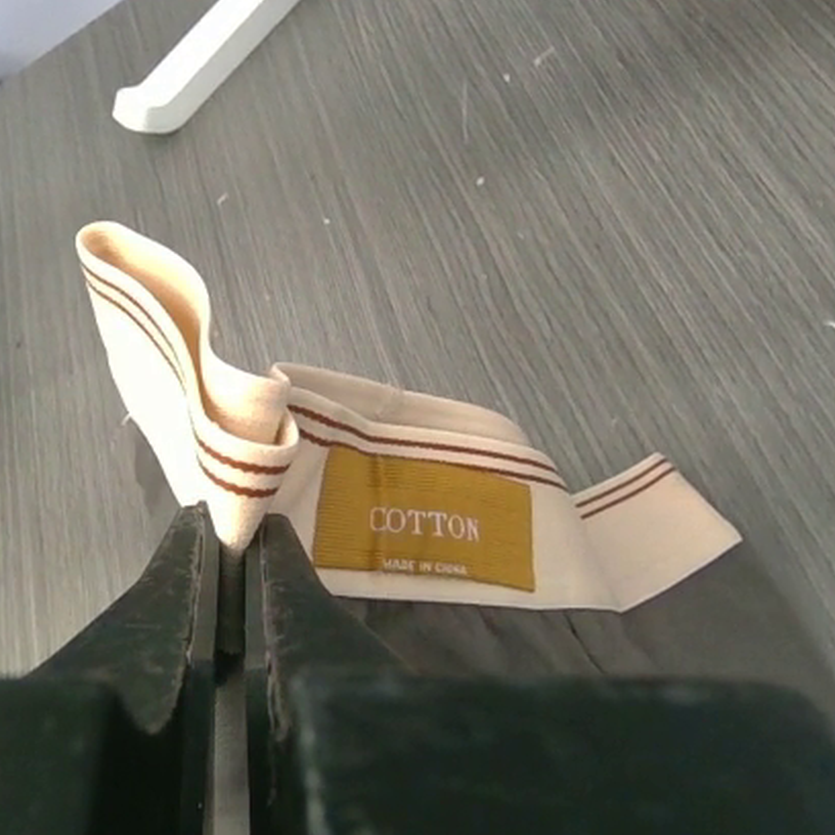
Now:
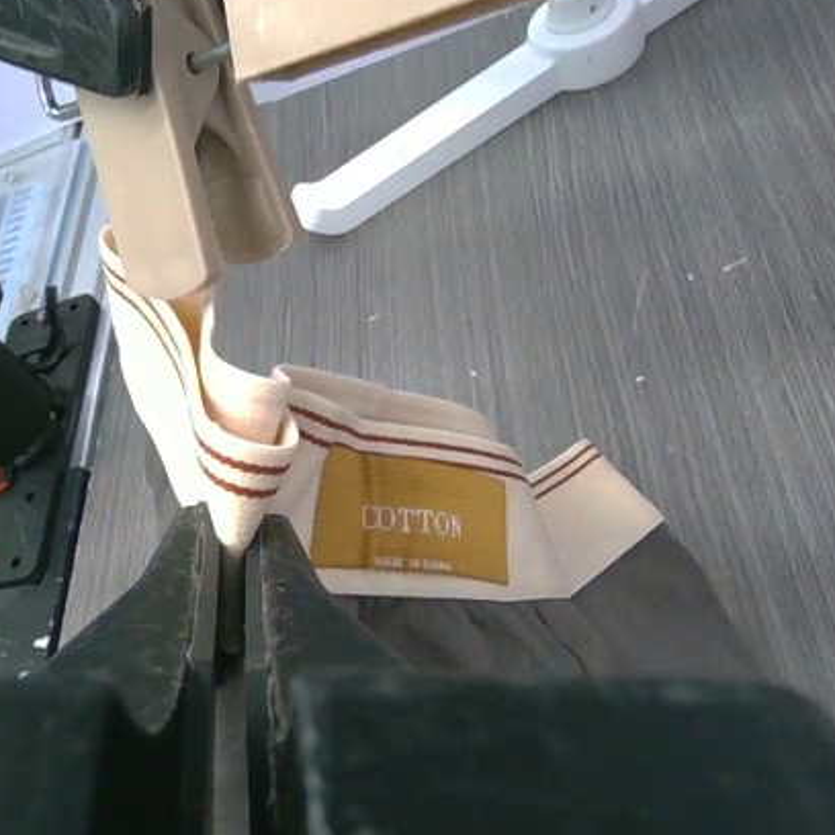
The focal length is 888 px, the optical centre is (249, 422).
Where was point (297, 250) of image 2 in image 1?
[136, 156]
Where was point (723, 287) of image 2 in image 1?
[537, 78]
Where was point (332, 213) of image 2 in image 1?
[160, 111]
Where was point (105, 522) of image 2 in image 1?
[5, 464]
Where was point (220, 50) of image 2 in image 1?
out of view
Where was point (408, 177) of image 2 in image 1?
[226, 58]
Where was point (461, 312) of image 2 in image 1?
[303, 169]
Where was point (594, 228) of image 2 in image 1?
[410, 59]
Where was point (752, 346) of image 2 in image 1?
[574, 124]
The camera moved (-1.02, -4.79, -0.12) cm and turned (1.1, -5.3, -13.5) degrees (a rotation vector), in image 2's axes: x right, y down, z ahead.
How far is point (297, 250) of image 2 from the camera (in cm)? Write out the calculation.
Same point in image 1: (136, 156)
Lens distortion: small
With the camera's turn undone = (136, 156) rotated by (-1.1, 5.3, 13.5) degrees = (281, 166)
Disparity in y = 166 − 250 = -84 px
Pixels from centre = 166 − 422 = -256 px
Depth = (focal length × move down − pixels from centre × move ahead) / disparity = (888 × (-4.79) − (-256) × (-0.12)) / (-84) = (-4253.52 − 30.72) / (-84) = -4284.24 / (-84) = 51.0 cm
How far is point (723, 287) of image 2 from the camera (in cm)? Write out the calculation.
Same point in image 1: (537, 78)
Lens distortion: small
With the camera's turn undone = (537, 78) rotated by (-1.1, 5.3, 13.5) degrees = (702, 173)
Disparity in y = 173 − 287 = -114 px
Pixels from centre = 173 − 422 = -249 px
Depth = (focal length × move down − pixels from centre × move ahead) / disparity = (888 × (-4.79) − (-249) × (-0.12)) / (-114) = (-4253.52 − 29.88) / (-114) = -4283.4 / (-114) = 37.6 cm
